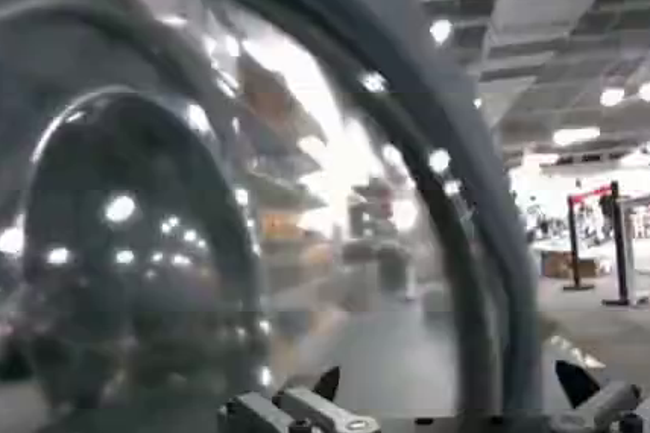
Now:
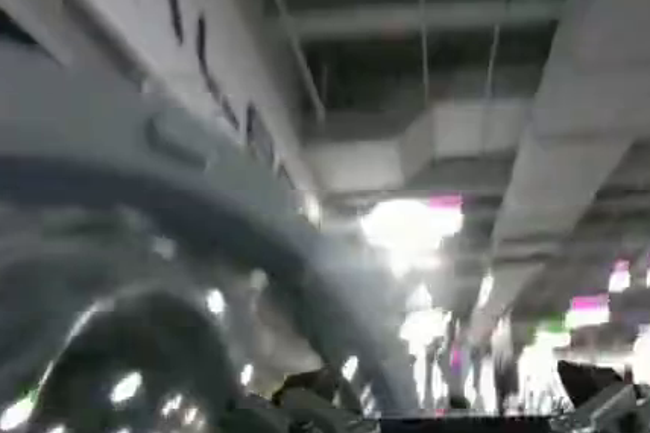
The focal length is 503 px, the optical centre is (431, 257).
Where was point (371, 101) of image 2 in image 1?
out of view
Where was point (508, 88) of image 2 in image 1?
out of view
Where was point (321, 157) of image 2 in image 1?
out of view
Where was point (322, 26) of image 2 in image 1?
out of view
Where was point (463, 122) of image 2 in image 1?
out of view
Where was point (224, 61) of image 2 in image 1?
out of view
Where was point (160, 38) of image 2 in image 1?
out of view
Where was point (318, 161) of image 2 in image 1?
out of view
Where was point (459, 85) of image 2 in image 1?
out of view
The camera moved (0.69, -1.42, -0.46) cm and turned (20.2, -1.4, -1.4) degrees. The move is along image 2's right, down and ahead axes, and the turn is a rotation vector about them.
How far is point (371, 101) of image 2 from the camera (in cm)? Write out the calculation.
Same point in image 1: out of view, so can't triangulate
Depth by eye: about 538.2 cm
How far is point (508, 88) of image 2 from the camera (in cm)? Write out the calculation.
Same point in image 1: out of view, so can't triangulate
Depth by eye: about 526.9 cm
